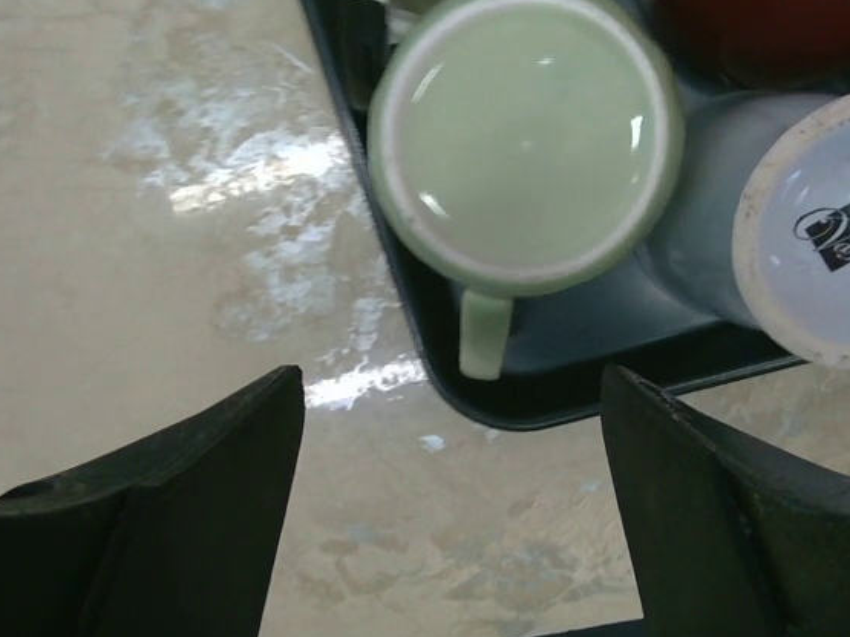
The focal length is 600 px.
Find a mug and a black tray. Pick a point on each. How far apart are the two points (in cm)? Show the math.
Mug: pixel (526, 127), depth ≈ 14.9 cm
Black tray: pixel (614, 319), depth ≈ 24.5 cm
Offset in the image plane ≈ 6.8 cm
Depth offset = 24.5 - 14.9 = 9.6 cm
Total distance = √(offset in the image plane² + depth offset²) = √(6.8² + 9.6²) = 11.8 cm
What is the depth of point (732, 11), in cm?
18.1
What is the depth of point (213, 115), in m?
0.246
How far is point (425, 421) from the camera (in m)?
0.266
